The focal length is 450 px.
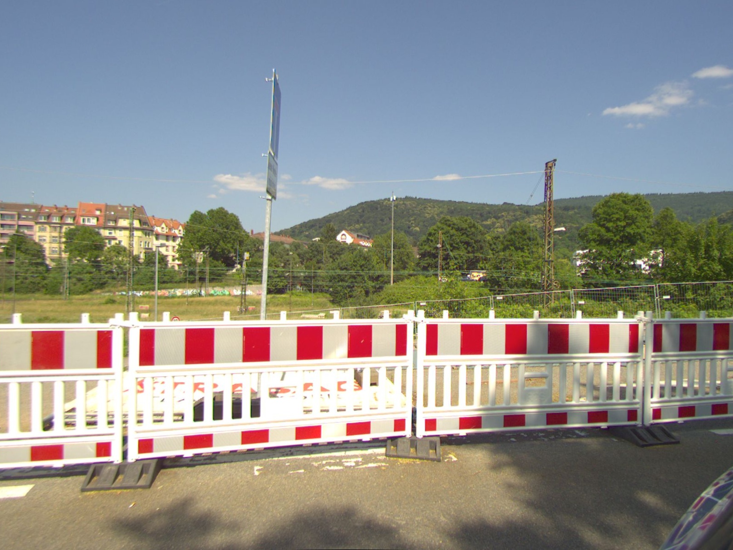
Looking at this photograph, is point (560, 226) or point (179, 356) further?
point (560, 226)

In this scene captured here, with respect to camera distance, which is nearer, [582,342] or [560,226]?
[582,342]

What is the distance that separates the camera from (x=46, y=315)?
62.9 m

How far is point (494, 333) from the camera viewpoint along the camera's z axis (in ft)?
77.9

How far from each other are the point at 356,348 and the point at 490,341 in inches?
243

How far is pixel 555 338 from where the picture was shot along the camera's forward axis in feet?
63.5

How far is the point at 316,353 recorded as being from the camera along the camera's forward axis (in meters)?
21.0

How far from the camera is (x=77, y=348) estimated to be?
2668 centimetres

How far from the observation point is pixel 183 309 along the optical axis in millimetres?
74724

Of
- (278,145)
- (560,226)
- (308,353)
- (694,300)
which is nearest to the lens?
(278,145)

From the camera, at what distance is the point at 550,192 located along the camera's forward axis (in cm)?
3488

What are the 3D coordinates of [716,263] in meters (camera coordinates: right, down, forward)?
(18.03, -0.57, 24.10)

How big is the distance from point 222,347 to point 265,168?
907 inches

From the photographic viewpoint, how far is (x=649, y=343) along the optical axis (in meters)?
18.5

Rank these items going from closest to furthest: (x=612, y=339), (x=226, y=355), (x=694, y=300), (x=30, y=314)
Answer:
(x=612, y=339), (x=226, y=355), (x=694, y=300), (x=30, y=314)

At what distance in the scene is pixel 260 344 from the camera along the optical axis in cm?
2510

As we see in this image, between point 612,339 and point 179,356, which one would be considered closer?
point 612,339

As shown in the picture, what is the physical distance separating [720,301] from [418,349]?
55.0 feet

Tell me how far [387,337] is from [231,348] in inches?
346

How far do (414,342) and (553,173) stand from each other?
2113 centimetres

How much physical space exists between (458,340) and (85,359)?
21264mm

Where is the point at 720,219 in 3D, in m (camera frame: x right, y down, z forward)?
(19.81, -2.97, 26.17)

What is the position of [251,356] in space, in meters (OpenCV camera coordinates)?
(-5.52, 3.76, 21.66)
